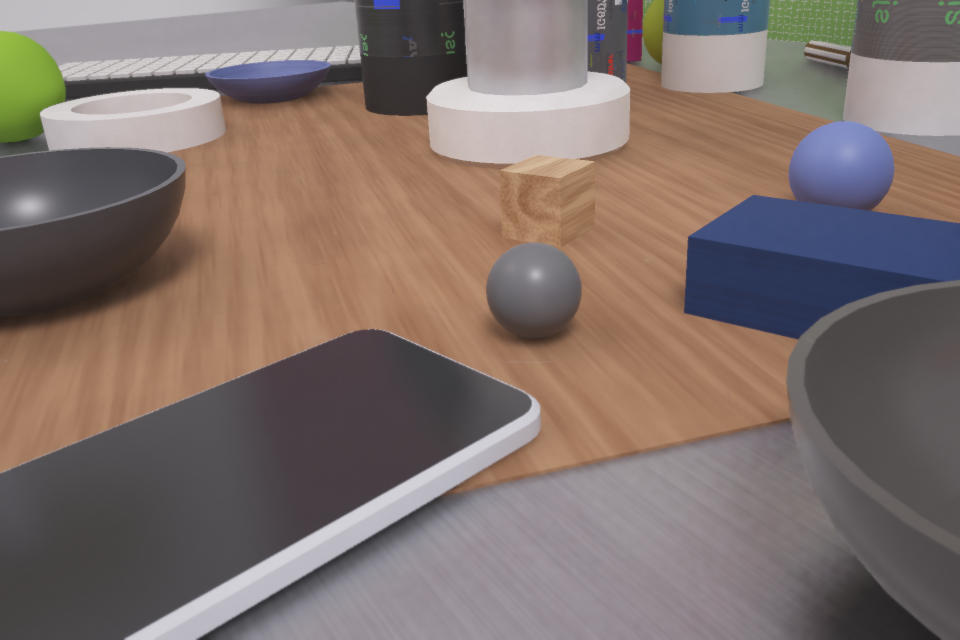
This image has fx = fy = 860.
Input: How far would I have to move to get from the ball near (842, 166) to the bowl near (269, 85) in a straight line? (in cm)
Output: 45.7 cm.
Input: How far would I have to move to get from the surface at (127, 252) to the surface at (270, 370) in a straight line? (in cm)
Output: 9.3 cm.
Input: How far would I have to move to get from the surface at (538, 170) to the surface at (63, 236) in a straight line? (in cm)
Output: 17.4 cm.
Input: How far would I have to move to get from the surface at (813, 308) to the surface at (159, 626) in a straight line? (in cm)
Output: 19.3 cm.
